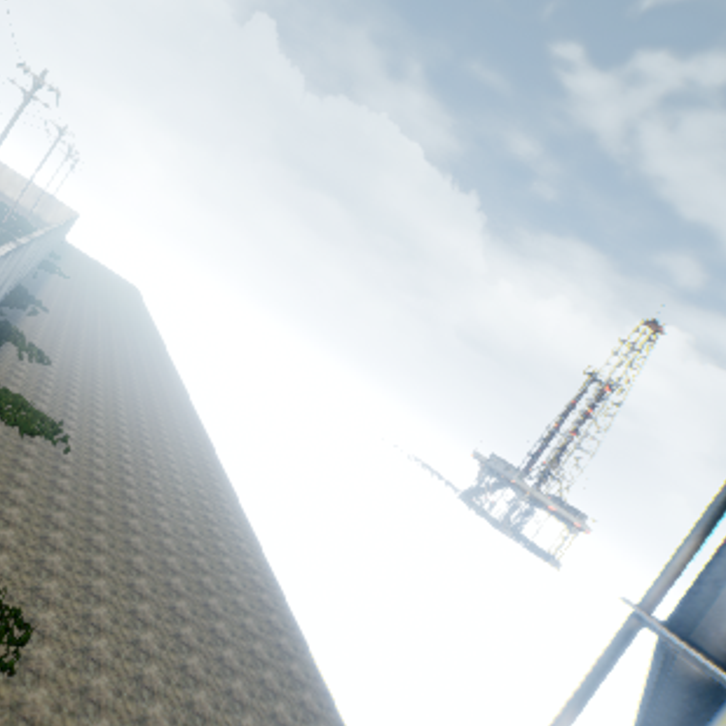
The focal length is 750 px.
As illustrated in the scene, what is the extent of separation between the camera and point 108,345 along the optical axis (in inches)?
1507

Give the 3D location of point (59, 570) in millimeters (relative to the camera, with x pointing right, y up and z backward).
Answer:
(-5590, -3774, -13022)

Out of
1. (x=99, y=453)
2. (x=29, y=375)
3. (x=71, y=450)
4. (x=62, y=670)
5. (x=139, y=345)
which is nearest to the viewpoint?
(x=62, y=670)

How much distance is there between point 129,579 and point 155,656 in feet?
7.85

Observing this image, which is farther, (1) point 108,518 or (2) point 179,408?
(2) point 179,408

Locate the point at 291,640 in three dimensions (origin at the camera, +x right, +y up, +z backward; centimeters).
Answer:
(-186, -649, -1787)

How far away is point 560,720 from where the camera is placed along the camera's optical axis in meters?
20.7

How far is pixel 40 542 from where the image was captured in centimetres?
1347

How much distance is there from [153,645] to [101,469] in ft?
25.1

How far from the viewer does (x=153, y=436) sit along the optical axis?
2668 cm

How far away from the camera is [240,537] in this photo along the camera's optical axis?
22579 mm

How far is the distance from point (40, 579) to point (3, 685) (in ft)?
10.3

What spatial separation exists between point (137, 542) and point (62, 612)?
16.0 ft

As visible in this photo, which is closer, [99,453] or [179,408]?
[99,453]

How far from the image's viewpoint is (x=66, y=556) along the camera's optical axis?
13698 mm

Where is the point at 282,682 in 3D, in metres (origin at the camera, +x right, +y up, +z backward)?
(-1.79, -6.45, -15.40)

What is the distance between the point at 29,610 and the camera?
1122cm

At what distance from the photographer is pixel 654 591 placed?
20.8 metres

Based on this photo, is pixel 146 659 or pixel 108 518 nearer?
pixel 146 659

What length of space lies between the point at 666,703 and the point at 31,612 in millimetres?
15012

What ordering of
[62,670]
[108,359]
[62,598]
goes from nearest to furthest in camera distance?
[62,670] → [62,598] → [108,359]

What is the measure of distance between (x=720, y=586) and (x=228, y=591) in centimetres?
1147

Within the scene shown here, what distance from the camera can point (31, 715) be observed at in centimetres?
918
